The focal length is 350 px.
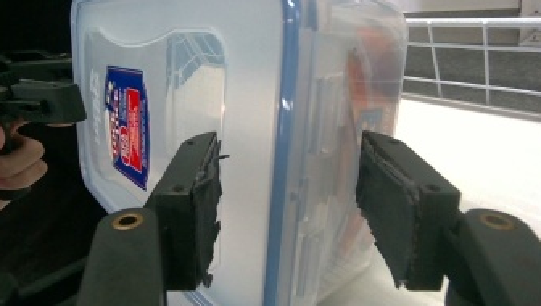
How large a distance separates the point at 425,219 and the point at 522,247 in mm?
17

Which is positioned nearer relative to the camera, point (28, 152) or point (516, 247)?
point (516, 247)

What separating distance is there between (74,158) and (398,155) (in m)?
1.32

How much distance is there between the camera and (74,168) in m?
1.20

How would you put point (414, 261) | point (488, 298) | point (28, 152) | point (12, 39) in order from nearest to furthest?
1. point (488, 298)
2. point (414, 261)
3. point (28, 152)
4. point (12, 39)

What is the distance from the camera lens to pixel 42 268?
43.77 inches

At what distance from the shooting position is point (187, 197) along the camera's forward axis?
71 millimetres

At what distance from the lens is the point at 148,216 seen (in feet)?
0.22

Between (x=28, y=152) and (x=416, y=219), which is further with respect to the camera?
(x=28, y=152)

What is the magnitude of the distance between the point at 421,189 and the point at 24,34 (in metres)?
1.21

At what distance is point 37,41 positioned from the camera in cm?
99.7

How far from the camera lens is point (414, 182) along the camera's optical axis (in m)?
0.08

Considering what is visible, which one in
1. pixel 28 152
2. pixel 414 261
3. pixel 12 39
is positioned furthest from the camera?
pixel 12 39

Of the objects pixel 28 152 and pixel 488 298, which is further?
pixel 28 152

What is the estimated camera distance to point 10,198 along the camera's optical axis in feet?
0.91

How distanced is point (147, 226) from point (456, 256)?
58 millimetres

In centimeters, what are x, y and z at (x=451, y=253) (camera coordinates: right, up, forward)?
(3.5, -1.9, 6.9)

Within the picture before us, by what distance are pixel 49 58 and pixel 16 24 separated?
3.047ft

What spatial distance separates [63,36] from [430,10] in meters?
1.53

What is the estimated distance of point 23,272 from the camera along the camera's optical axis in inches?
42.34

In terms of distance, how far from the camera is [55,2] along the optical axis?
986mm

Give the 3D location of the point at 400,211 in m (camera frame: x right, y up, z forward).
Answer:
(0.029, -0.013, 0.079)

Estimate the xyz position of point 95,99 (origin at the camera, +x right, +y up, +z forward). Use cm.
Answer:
(-11.4, 3.5, 22.2)
